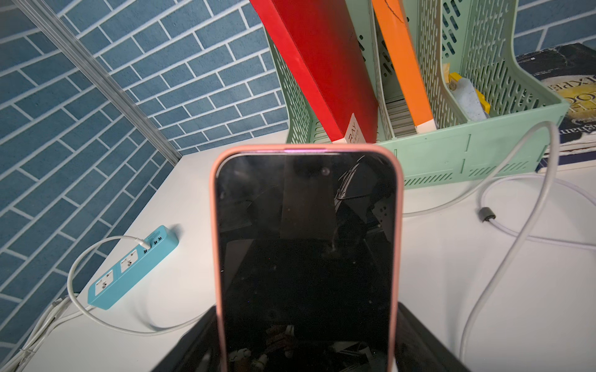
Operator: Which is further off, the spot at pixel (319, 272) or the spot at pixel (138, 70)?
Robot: The farther one is the spot at pixel (138, 70).
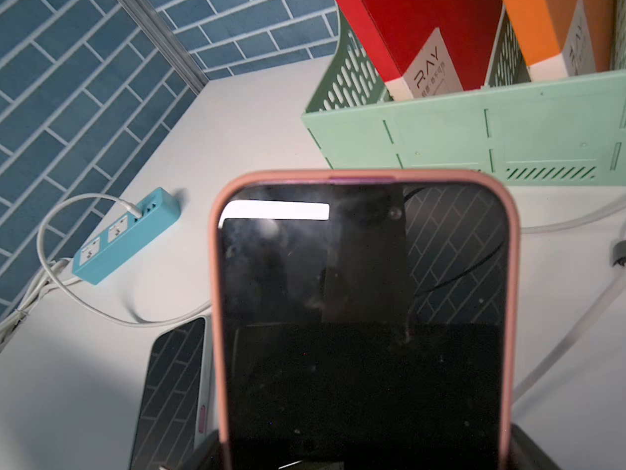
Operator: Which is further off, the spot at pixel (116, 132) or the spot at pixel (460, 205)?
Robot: The farther one is the spot at pixel (116, 132).
